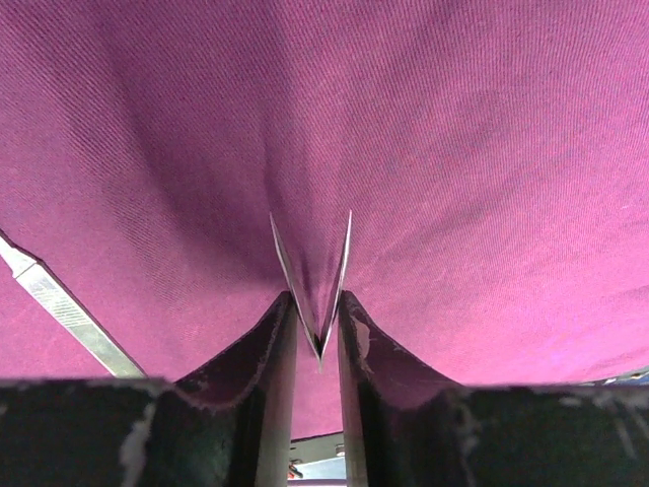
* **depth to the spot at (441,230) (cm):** 14.3
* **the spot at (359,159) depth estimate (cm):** 11.1
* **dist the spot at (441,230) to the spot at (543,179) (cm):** 3.3
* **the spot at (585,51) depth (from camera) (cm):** 9.7
